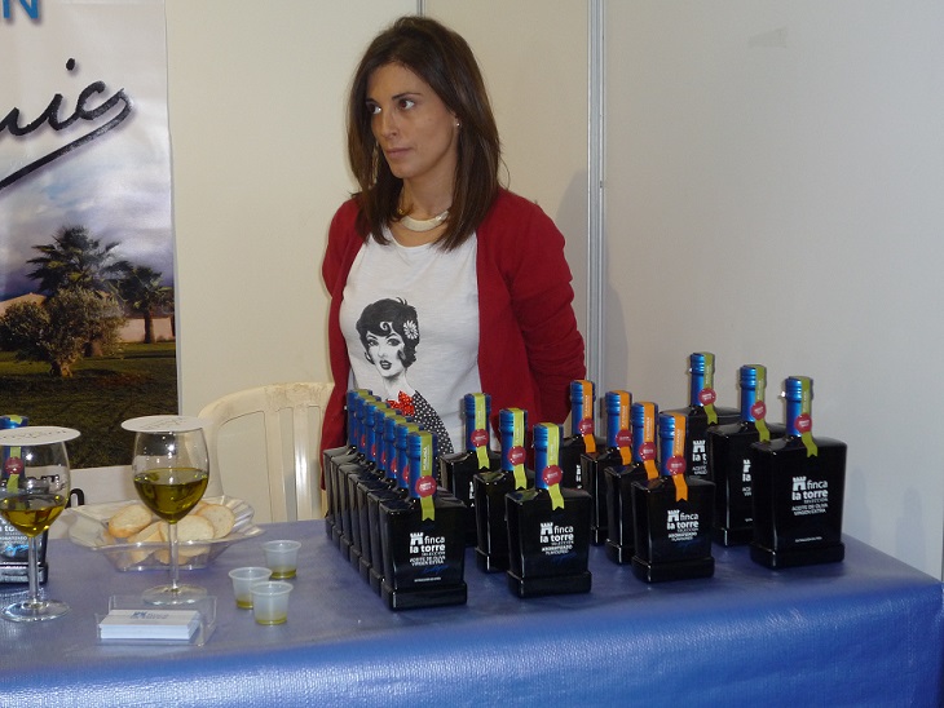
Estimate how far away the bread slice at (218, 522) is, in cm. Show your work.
Edges: (204, 503), (227, 535)
Real size ≈ 4.5 cm
Size in pixels = √((227 - 204)² + (535 - 503)²) = 39 px
Focal length ≈ 1550 px
Distance = focal length · real size / size in pixels = 1550 · 4.5 / 39 = 178.8 cm
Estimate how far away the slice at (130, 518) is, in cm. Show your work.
Edges: (109, 534), (146, 507)
Real size ≈ 5.3 cm
Size in pixels = √((146 - 109)² + (534 - 507)²) = 46 px
Distance = focal length · real size / size in pixels = 1550 · 5.3 / 46 = 178.6 cm
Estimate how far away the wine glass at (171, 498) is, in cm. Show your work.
Edges: (160, 415), (184, 605)
Real size ≈ 20.2 cm
Size in pixels = √((184 - 160)² + (605 - 415)²) = 192 px
Distance = focal length · real size / size in pixels = 1550 · 20.2 / 192 = 163.1 cm
